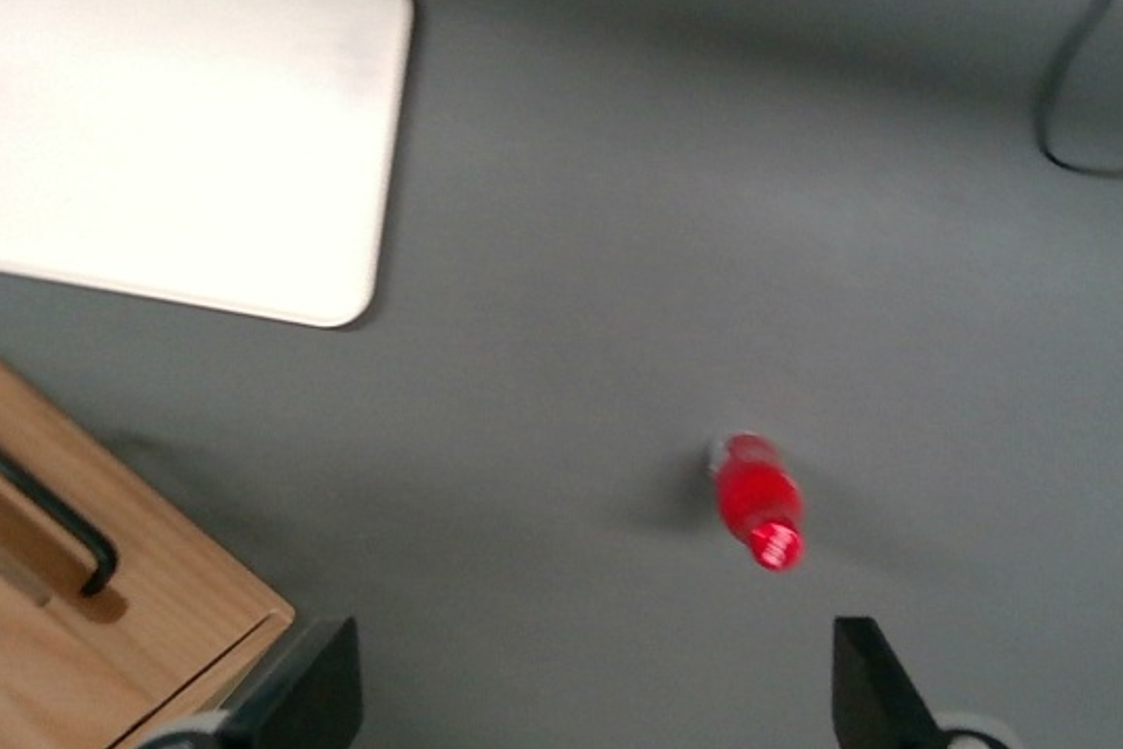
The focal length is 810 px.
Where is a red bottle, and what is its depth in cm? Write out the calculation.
Location: (760, 501)
Endpoints: (723, 520), (795, 485)
Apparent size = sqrt((795 - 723)^2 + (520 - 485)^2) = 80 px
Real size: about 5.1 cm
Distance from the camera = focal length * real size / apparent size = 810 * 5.1 / 80 = 51.6 cm
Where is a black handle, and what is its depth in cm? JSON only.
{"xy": [105, 553], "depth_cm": 49.6}
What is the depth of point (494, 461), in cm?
62.5
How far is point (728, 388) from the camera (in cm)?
61.5
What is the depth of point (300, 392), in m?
0.620
